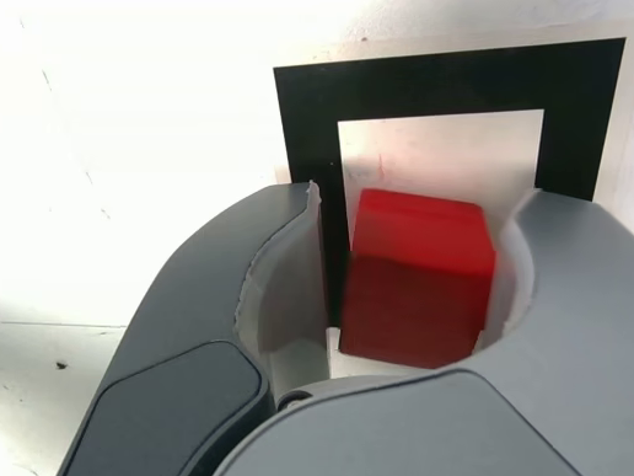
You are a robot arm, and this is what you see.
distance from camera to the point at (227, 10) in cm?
13.8 centimetres.

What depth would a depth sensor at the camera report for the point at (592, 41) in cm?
12.8 centimetres.

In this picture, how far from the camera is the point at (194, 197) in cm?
17.6 centimetres.

